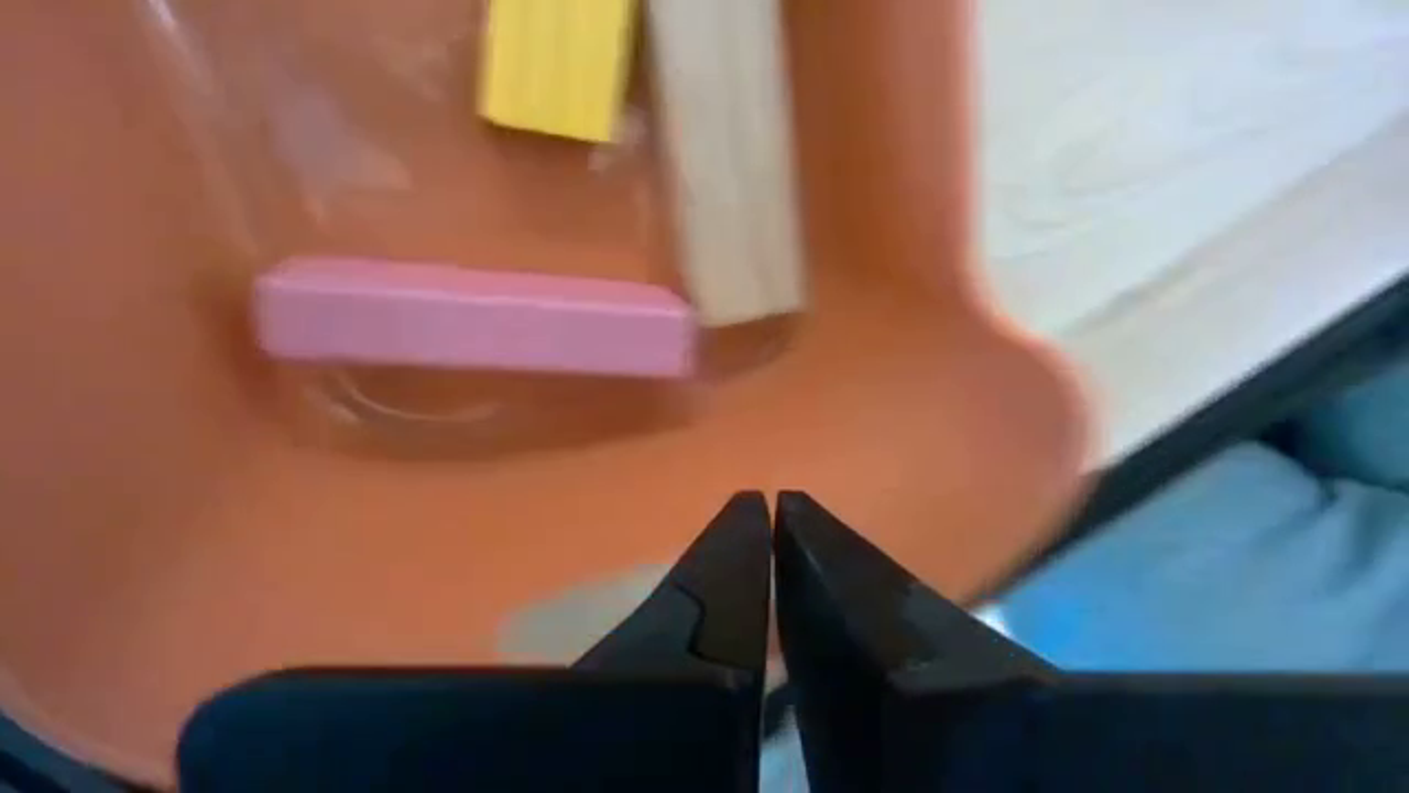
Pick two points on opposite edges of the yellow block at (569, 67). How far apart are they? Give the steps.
Actual size ≈ 2.9 cm
Endpoints: (478, 60), (627, 73)
Size in pixels = √((627 - 478)² + (73 - 60)²) = 150 px
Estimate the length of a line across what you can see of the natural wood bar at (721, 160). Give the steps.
Actual size ≈ 2.8 cm
Endpoints: (670, 165), (791, 154)
Size in pixels = √((791 - 670)² + (165 - 154)²) = 121 px
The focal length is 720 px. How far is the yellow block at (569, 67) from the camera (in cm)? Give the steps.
Distance from the camera = focal length × actual size / size in pixels = 720 × 2.9 / 150 = 13.9 cm
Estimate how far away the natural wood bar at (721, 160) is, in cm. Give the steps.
Distance from the camera = focal length × actual size / size in pixels = 720 × 2.8 / 121 = 16.7 cm
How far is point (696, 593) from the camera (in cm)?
7.1
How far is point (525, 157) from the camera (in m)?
0.155
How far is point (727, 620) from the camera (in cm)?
6.6
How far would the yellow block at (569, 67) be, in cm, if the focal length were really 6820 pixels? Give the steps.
Distance from the camera = focal length × actual size / size in pixels = 6820 × 2.9 / 150 = 131.9 cm
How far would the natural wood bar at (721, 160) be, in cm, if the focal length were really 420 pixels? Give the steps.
Distance from the camera = focal length × actual size / size in pixels = 420 × 2.8 / 121 = 9.7 cm
